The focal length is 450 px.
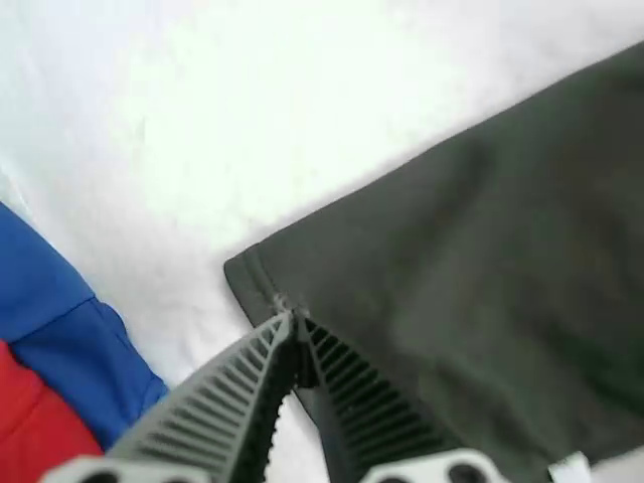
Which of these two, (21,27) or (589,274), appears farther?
(21,27)

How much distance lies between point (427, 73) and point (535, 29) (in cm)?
4.7

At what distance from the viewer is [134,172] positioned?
8.85 inches

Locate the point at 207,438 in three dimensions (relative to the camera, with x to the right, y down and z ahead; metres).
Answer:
(-0.021, 0.036, 0.084)

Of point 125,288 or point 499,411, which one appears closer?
point 499,411

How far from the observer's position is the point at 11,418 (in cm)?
17.9

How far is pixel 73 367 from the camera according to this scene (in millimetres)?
201

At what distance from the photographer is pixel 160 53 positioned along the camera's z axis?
0.217 m

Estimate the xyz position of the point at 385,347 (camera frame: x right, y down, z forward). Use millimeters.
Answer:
(29, 48, 209)

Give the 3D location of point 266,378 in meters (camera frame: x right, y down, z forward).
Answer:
(-0.013, 0.030, 0.101)

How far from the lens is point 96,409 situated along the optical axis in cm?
20.1

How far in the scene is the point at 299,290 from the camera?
216 millimetres

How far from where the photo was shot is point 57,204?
0.233 m

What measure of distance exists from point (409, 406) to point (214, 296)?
0.488 ft

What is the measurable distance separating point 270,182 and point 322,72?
0.181 feet

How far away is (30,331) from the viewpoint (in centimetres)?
19.9

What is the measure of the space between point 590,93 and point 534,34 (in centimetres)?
3.4

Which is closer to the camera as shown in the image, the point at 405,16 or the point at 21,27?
the point at 405,16

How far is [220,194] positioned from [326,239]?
0.183 ft

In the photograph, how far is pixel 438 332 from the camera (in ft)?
0.671

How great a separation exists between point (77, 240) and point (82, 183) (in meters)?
0.029
